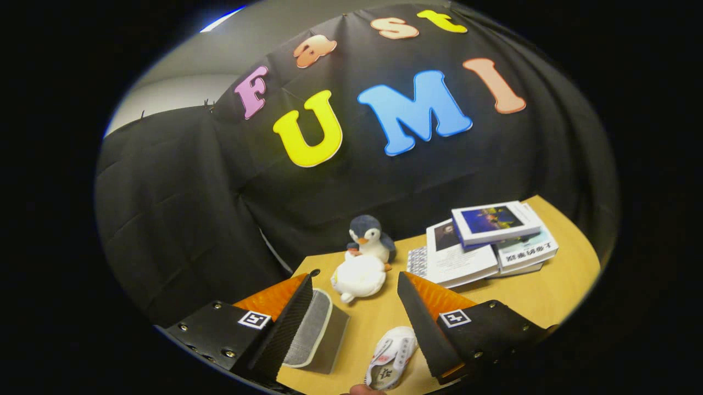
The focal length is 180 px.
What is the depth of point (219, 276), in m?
0.721
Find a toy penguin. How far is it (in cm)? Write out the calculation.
Location: (372, 243)
Edge pixels: (350, 234), (395, 248)
Apparent size = √((395 − 350)² + (248 − 234)²) = 47 px
Physical size ≈ 14.9 cm
Distance from the camera = focal length × physical size ÷ apparent size = 180 × 14.9 ÷ 47 = 57.1 cm
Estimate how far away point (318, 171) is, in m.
0.755
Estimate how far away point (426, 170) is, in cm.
59.9
